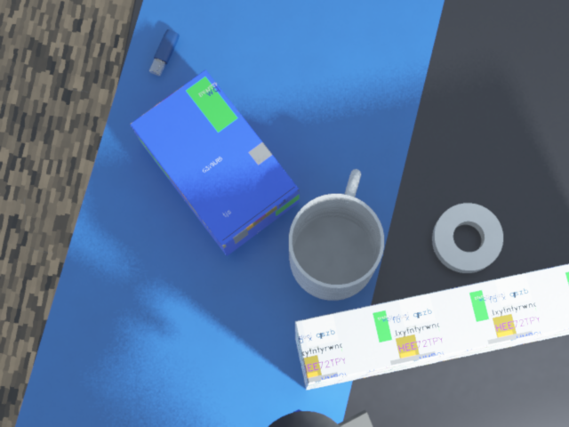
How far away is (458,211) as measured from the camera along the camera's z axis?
1.039 metres

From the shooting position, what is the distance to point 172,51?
3.562 ft

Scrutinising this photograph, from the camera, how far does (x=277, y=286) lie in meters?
1.045

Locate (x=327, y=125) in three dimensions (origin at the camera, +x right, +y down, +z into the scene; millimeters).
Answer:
(45, -92, 1077)

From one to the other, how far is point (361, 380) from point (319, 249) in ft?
0.455

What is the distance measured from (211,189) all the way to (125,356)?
0.193m

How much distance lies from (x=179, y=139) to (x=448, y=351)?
1.146 ft

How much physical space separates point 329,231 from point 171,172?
0.175 m

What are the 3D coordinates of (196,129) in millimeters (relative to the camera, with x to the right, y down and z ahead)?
(-88, -83, 1013)

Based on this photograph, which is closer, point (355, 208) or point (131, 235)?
point (355, 208)

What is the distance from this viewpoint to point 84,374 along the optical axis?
3.379 ft

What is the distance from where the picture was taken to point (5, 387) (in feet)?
6.016

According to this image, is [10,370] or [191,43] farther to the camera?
[10,370]

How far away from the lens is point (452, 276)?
41.15 inches

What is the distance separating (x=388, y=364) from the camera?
836 millimetres

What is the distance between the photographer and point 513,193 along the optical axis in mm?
1061

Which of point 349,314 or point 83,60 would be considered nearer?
point 349,314
